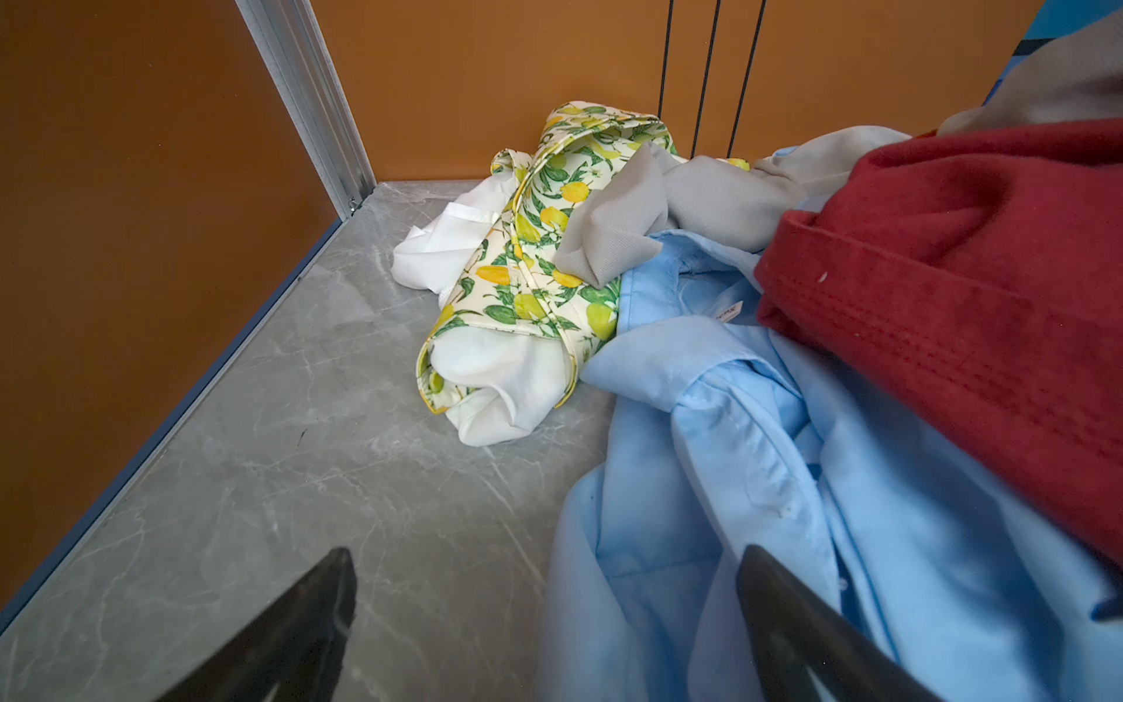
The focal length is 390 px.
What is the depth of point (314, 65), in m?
0.377
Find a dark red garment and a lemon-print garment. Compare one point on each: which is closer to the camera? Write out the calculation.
Dark red garment: at (949, 276), depth ≈ 10.9 cm
Lemon-print garment: at (524, 323), depth ≈ 21.1 cm
Compare the depths: 10.9 < 21.1
Answer: dark red garment
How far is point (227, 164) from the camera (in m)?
0.324
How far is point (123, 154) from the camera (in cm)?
25.2
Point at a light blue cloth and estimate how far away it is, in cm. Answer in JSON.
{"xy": [762, 449], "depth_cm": 12.0}
